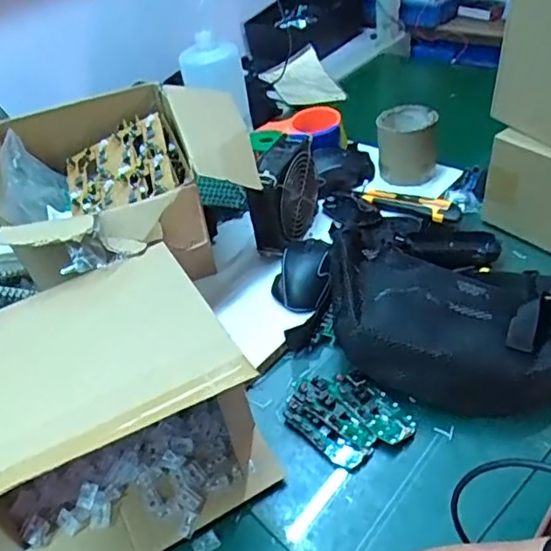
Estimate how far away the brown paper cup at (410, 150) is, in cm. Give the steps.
Edges: (407, 104), (407, 186)
Real size ≈ 11.8 cm
Size in the image = 186 - 104 = 82 px
Focal length ≈ 580 px
Distance = focal length · real size / size in the image = 580 · 11.8 / 82 = 83.5 cm
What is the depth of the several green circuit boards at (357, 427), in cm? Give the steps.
Edges: (316, 375), (396, 445)
Real size ≈ 10.4 cm
Size in the image = √((396 - 316)² + (445 - 375)²) = 106 px
Distance = focal length · real size / size in the image = 580 · 10.4 / 106 = 56.9 cm
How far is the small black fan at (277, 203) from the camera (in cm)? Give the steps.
Edges: (280, 139), (298, 241)
Real size ≈ 13.4 cm
Size in the image = √((298 - 280)² + (241 - 139)²) = 104 px
Distance = focal length · real size / size in the image = 580 · 13.4 / 104 = 74.7 cm
